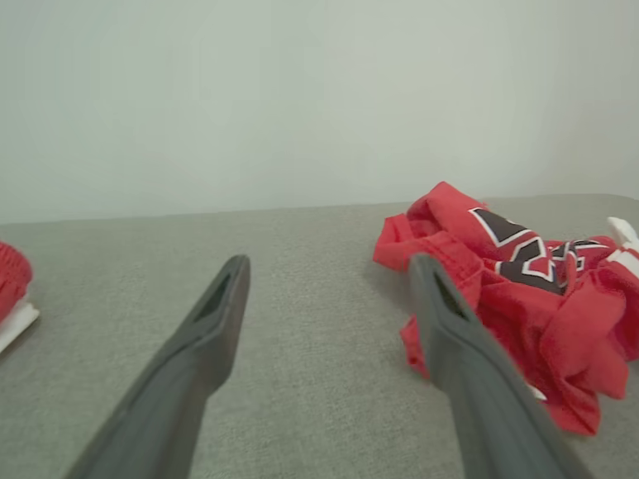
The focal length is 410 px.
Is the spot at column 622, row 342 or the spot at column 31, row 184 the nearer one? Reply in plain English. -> It's the spot at column 622, row 342.
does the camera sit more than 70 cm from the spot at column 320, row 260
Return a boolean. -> False
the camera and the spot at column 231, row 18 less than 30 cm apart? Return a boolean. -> False
